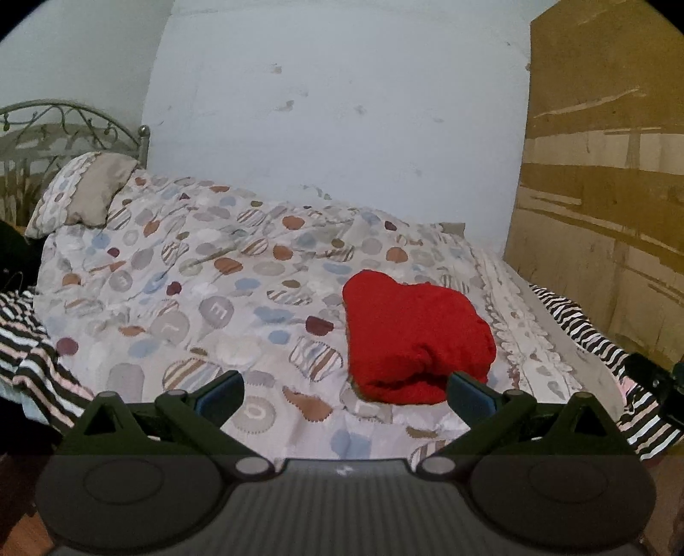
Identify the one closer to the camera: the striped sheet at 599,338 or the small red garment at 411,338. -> the small red garment
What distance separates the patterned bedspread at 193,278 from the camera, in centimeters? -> approx. 59.3 cm
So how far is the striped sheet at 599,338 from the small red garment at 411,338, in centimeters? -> approx. 67.6 cm
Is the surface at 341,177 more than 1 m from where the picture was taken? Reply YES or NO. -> YES
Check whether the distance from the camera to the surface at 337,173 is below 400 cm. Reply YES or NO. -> YES
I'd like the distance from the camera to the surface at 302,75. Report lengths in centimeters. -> approx. 145.5 cm
